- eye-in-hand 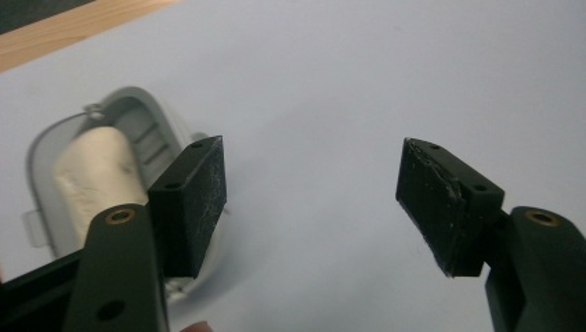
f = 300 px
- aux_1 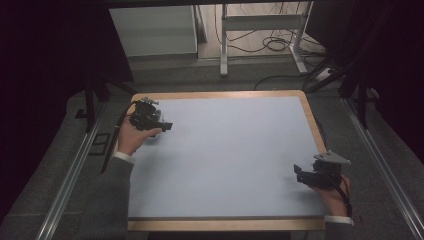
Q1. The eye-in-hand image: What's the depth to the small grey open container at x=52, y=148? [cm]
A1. 17.8cm

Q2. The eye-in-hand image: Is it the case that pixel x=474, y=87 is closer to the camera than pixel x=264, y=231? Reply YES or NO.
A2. NO

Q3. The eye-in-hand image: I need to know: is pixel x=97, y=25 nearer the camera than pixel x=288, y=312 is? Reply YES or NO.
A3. NO

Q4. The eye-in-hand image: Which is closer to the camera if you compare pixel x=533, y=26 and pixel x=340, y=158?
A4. pixel x=340, y=158

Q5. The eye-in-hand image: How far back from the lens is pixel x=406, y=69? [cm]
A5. 25.9cm

